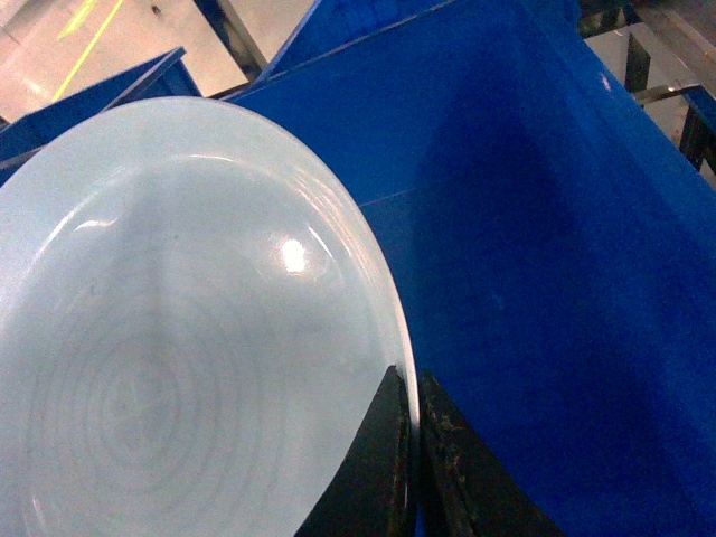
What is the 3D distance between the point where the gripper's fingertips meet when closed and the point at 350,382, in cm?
1.4

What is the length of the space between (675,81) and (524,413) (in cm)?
50.8

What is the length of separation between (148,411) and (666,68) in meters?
0.704

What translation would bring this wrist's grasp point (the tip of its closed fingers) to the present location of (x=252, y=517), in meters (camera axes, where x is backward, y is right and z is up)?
(-0.011, -0.037, -0.037)

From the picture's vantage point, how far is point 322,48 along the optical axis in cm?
64.4

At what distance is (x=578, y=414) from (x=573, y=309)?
0.252ft

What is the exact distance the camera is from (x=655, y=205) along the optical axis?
175 mm

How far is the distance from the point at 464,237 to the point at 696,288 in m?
0.245

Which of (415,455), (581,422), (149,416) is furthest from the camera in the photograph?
(581,422)

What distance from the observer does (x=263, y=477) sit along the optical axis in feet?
0.375

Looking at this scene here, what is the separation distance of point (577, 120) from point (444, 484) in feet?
0.801

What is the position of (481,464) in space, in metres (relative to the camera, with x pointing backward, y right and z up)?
(-0.071, 0.019, -0.030)

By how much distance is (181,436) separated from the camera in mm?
127

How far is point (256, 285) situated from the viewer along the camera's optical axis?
127 mm

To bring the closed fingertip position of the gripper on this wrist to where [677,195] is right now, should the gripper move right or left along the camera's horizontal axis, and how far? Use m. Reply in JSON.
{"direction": "right", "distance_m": 0.106}

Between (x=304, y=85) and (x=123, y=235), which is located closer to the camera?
(x=123, y=235)

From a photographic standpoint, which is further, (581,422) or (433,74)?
(433,74)

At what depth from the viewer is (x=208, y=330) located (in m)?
0.131

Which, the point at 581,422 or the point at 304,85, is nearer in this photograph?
the point at 581,422

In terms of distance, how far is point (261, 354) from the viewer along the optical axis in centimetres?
12.2

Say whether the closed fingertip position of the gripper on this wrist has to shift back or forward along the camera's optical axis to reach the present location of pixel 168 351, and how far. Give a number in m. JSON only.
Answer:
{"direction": "forward", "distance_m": 0.034}

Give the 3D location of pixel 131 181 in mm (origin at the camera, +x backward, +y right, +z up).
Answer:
(-143, -75, 31)

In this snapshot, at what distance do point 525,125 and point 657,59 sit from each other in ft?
1.144

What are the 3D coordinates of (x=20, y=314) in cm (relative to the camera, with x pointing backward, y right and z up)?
(-14.9, -11.5, -1.2)

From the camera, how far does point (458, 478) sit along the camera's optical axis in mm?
69

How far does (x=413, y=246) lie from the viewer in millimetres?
419

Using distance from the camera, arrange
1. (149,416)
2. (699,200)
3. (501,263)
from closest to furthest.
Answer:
1. (149,416)
2. (699,200)
3. (501,263)
